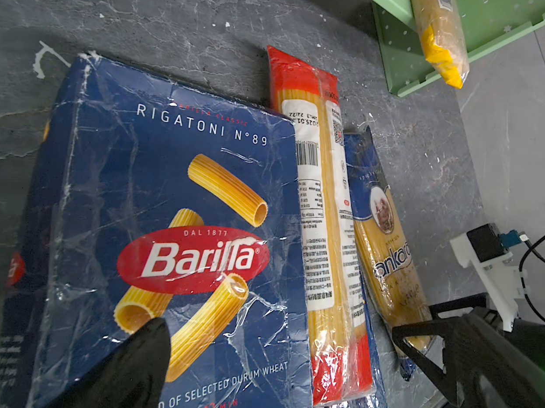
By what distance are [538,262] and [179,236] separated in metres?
0.76

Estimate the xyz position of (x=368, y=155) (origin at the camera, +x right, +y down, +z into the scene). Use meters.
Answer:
(0.121, -0.058, 0.349)

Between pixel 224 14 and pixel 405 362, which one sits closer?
pixel 224 14

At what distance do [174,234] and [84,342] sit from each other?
0.06 metres

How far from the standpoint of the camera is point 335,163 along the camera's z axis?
0.26 m

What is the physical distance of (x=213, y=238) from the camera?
0.19 meters

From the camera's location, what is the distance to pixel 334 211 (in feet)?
0.83

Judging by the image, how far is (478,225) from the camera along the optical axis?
57.7 centimetres

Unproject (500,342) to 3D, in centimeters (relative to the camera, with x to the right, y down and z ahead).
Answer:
(6.0, 3.4, 7.4)

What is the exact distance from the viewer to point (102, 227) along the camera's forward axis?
156 mm

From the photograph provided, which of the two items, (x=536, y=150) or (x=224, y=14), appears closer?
(x=224, y=14)

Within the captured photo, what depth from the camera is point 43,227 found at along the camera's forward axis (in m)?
0.15

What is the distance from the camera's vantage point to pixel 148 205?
170 mm

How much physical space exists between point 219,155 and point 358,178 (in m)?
0.19

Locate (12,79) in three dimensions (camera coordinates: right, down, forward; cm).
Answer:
(-15.9, -7.3, 20.0)

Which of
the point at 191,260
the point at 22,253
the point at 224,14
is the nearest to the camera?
the point at 22,253

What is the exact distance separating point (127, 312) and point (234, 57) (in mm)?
236

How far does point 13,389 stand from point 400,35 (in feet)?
1.79

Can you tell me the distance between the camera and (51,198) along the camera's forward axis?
0.482 feet

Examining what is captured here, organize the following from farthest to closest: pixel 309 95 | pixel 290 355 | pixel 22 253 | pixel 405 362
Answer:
pixel 405 362
pixel 309 95
pixel 290 355
pixel 22 253

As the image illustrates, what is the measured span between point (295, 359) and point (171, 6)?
0.29 m

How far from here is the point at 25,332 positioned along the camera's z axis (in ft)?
0.46

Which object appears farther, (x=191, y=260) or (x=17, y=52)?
(x=17, y=52)
